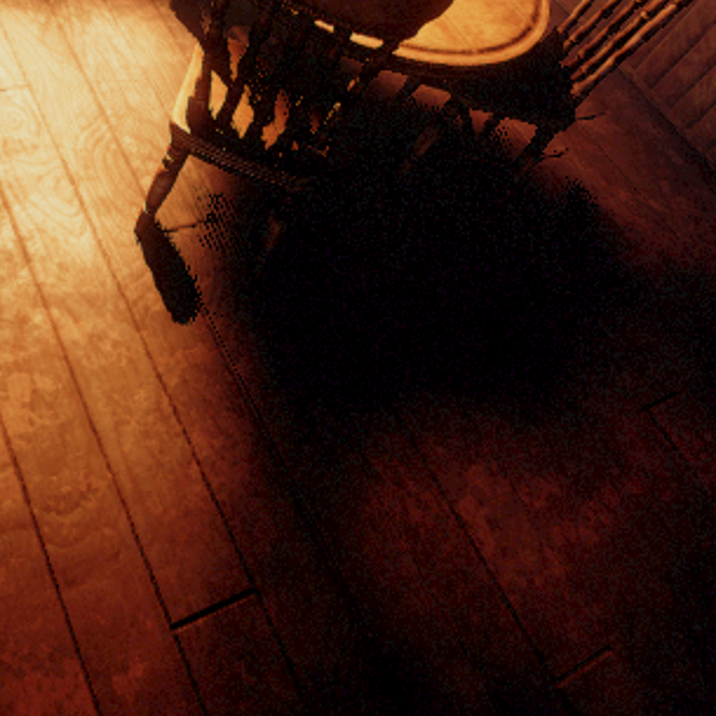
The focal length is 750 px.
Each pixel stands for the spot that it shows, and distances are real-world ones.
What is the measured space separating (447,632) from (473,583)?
19 cm

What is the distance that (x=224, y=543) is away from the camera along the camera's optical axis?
6.96 ft

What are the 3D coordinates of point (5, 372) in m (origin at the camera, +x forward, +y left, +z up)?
(2.05, 1.03, -0.04)

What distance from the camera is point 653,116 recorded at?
174 inches

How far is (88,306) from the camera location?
227cm

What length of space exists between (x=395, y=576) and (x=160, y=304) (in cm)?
110

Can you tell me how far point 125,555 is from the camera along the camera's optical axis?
6.49ft

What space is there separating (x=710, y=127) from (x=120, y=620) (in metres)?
3.90

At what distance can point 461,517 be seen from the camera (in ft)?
8.30

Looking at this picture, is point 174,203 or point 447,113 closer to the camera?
point 174,203

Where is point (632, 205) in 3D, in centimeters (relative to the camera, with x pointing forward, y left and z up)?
(386, -126, 75)

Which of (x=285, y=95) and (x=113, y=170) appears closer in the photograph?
(x=285, y=95)

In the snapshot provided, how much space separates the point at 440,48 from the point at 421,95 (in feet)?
4.30

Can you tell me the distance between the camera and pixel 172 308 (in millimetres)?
2412

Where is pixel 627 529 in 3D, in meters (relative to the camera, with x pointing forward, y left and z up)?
(2.81, -0.86, -0.56)

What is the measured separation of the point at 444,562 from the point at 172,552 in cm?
84

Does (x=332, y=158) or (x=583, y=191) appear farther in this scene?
(x=583, y=191)

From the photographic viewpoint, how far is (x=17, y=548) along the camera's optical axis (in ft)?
6.08

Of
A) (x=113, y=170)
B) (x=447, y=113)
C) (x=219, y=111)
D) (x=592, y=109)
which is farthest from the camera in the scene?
(x=592, y=109)

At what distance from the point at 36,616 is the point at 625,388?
2.31 m

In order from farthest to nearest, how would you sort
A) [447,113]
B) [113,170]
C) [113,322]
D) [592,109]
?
[592,109] → [447,113] → [113,170] → [113,322]

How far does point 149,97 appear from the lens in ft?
9.32

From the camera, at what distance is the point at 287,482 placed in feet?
7.56
